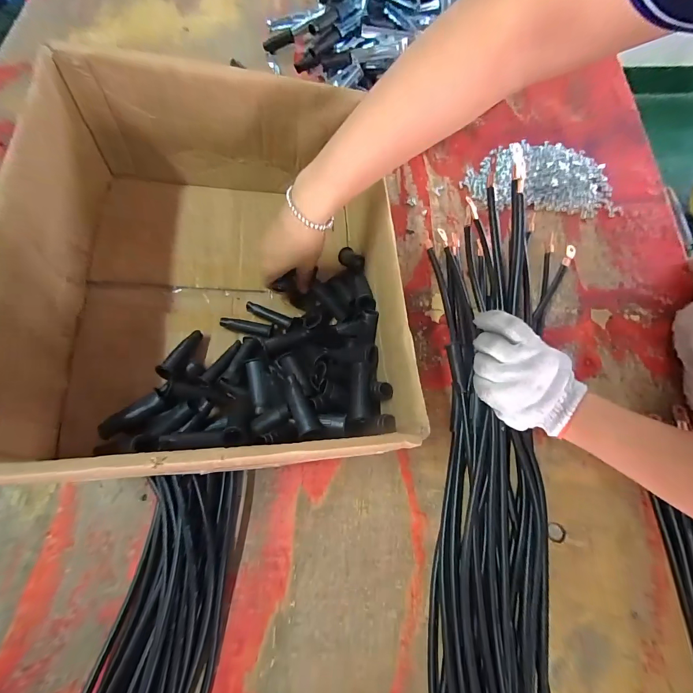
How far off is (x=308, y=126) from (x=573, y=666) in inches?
26.30

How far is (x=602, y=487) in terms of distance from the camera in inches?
15.60

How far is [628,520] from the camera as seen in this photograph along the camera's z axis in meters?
0.385

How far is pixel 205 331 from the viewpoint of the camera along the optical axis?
16.22 inches

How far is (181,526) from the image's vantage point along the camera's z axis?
0.353 m

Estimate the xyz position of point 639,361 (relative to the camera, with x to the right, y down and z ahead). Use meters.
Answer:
(0.383, 0.019, 0.445)

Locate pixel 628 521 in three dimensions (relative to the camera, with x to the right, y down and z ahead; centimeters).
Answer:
(31.9, 19.8, 38.5)

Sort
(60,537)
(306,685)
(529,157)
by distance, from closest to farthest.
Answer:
(306,685), (60,537), (529,157)

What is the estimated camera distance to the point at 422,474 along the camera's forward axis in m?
0.407

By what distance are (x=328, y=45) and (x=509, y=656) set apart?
0.873 m

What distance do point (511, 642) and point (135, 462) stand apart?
1.295ft

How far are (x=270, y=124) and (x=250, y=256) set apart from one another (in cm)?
16.2

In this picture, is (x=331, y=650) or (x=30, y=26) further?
(x=30, y=26)

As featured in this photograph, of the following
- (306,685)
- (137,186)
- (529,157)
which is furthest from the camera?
(529,157)

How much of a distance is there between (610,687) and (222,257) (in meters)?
0.636

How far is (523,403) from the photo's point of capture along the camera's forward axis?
34.5 centimetres

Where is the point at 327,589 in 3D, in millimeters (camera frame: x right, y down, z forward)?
(-21, 265, 371)

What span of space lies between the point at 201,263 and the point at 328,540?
37.0cm

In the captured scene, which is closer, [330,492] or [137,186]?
[330,492]

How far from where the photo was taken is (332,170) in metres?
0.306

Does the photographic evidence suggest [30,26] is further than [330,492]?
Yes

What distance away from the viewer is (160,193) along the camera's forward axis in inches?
18.81

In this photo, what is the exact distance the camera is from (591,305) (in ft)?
1.558
